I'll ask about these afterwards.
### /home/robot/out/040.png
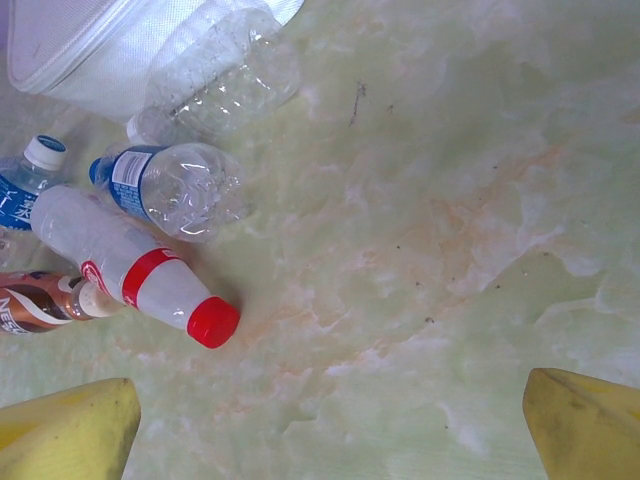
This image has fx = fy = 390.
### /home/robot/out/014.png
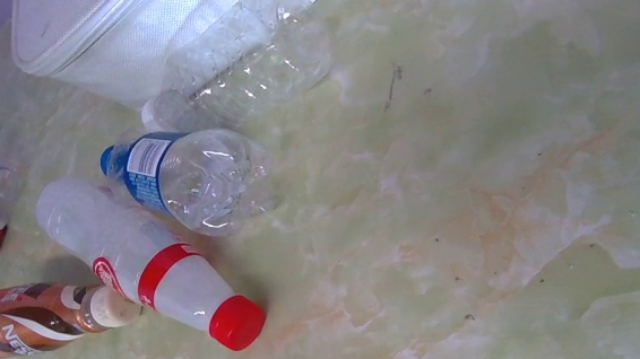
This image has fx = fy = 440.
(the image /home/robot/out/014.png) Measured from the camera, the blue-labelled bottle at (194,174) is 250 mm away.
